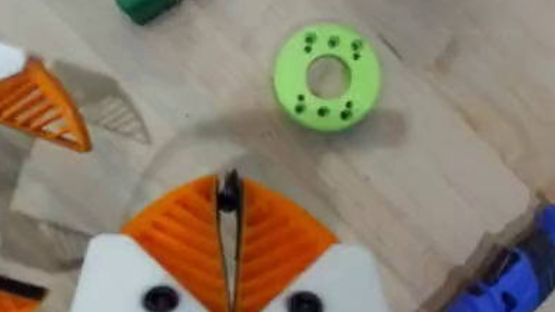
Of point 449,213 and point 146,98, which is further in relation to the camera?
point 449,213

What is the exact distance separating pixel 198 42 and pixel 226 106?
0.060 metres

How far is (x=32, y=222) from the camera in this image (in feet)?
1.448

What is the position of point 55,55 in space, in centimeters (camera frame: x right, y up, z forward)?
(-19.1, 8.7, 43.3)

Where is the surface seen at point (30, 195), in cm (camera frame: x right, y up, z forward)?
(-21.6, -3.5, 43.9)

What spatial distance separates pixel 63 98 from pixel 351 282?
19.4 centimetres

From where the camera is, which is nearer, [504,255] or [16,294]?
[16,294]

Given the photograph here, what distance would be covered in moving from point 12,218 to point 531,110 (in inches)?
18.15

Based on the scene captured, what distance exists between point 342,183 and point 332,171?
0.014 meters

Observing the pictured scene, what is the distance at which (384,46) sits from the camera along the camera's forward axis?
18.13 inches

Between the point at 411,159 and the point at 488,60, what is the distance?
106mm

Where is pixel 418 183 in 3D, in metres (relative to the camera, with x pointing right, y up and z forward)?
(0.121, -0.024, 0.472)

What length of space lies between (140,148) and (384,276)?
0.795ft

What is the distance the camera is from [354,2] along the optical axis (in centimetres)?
45.6

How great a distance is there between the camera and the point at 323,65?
453 mm

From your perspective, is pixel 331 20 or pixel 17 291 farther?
pixel 331 20

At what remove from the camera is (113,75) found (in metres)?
0.439

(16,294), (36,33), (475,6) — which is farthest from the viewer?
(475,6)

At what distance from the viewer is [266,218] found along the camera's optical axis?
0.576 ft

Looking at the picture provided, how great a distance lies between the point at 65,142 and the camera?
11.16 inches

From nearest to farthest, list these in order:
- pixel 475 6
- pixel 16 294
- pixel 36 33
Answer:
1. pixel 16 294
2. pixel 36 33
3. pixel 475 6

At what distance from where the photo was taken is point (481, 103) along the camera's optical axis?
472 mm

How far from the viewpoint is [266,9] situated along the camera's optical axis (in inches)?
17.65
